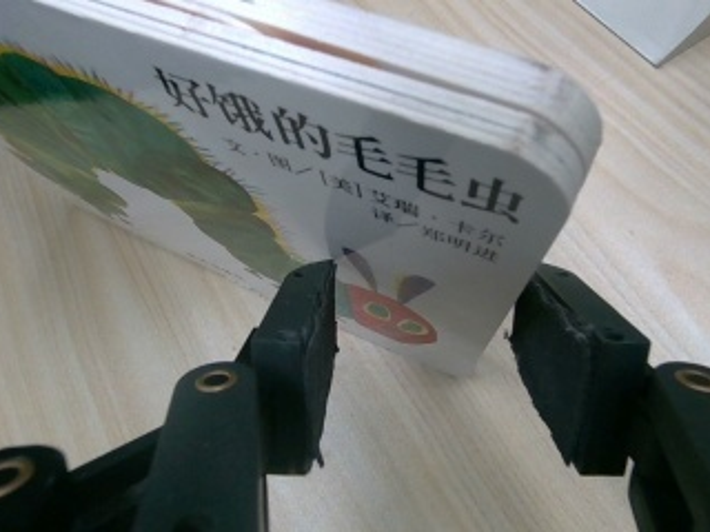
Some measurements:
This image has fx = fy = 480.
Is the spot at [666, 508] further back in the scene than the spot at [313, 251]?
a: No
b: Yes
a
From where this photo was taken, how far away is the spot at [540, 382]?
a: 0.057 m
b: 0.088 m
b
Estimate the distance that separates the spot at [540, 382] and the spot at [78, 464].
a: 0.075 m
b: 0.163 m
b
The spot at [648, 397] or the spot at [185, 240]: which one is farther away from the camera?
a: the spot at [648, 397]
b: the spot at [185, 240]
b
Would the spot at [533, 193] be farther from the viewpoint than the spot at [78, 464]?
a: No
b: Yes
a
how far between the spot at [533, 193] and the spot at [185, 240]
a: 0.294 m
b: 0.144 m
b
what is distance between the spot at [648, 397] and the spot at [666, 508]
a: 0.014 m
b: 0.029 m
a
